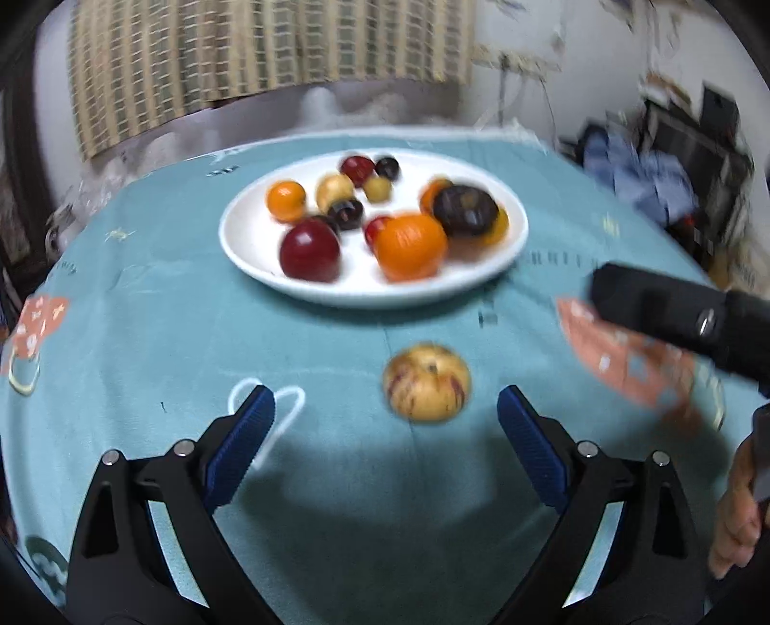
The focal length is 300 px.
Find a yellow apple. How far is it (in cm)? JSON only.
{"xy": [426, 382], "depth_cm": 12.1}
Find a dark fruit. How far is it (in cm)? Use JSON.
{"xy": [465, 210], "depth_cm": 17.4}
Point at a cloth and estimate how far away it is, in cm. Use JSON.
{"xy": [145, 337], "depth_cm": 16.0}
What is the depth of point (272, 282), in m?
0.15
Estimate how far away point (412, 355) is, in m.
0.13
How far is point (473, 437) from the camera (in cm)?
12.6
